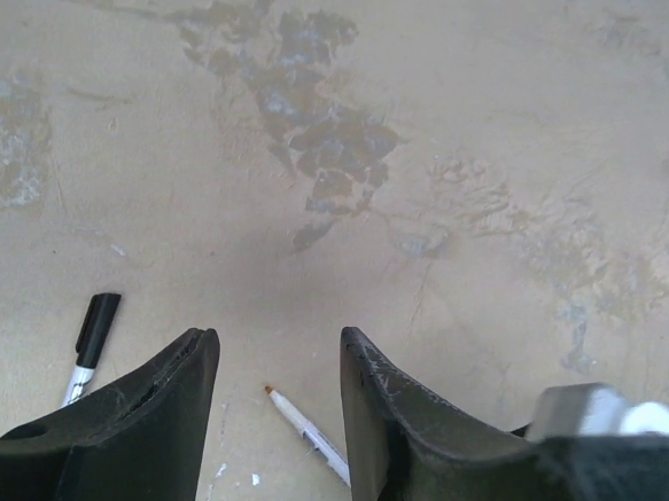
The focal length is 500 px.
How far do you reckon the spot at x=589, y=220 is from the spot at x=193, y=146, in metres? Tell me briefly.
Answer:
Roughly 0.330m in a straight line.
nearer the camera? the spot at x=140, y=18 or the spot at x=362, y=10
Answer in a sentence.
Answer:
It's the spot at x=140, y=18.
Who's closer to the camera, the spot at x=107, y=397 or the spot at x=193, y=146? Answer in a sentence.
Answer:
The spot at x=107, y=397 is in front.
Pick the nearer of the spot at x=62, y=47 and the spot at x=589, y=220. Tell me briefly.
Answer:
The spot at x=62, y=47, it seems.
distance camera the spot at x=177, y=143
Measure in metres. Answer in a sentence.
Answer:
The camera is 0.294m from the spot at x=177, y=143.
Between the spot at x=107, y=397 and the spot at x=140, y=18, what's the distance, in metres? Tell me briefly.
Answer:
Looks like 0.278m.
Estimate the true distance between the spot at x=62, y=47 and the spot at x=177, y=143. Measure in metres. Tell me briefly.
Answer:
Approximately 0.083m.
